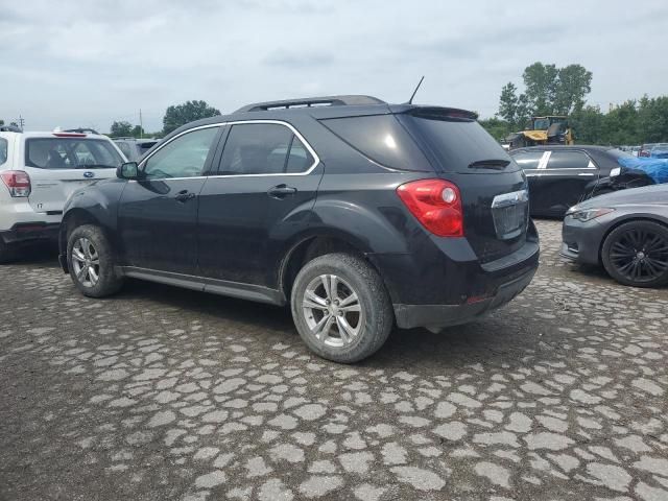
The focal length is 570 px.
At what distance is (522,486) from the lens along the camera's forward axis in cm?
243

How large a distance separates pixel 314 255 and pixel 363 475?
1768mm

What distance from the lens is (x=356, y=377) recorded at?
3.59 m

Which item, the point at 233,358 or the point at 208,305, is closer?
the point at 233,358

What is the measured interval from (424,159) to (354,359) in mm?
1356

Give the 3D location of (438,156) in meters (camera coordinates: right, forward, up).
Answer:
(0.66, 3.58, 0.59)

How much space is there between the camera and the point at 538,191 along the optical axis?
10609 millimetres

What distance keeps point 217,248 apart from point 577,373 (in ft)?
8.75

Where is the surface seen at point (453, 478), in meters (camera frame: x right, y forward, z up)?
(0.52, 2.49, -1.00)

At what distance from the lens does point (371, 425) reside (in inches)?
117

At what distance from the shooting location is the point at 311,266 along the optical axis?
150 inches

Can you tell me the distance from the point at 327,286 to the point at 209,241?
115cm

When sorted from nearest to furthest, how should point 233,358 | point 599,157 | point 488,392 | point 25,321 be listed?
point 488,392, point 233,358, point 25,321, point 599,157

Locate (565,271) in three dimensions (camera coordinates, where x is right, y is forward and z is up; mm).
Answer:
(2653, 6535, -246)

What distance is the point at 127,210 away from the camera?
5.01 meters

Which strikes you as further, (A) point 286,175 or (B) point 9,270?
(B) point 9,270

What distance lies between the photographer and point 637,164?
10023 millimetres

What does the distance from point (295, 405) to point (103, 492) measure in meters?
1.09

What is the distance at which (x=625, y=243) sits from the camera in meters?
5.88

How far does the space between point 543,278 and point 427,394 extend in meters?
3.40

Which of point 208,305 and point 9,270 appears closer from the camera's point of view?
point 208,305

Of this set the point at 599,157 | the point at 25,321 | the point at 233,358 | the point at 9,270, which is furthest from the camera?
the point at 599,157

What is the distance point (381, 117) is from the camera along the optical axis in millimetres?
3746
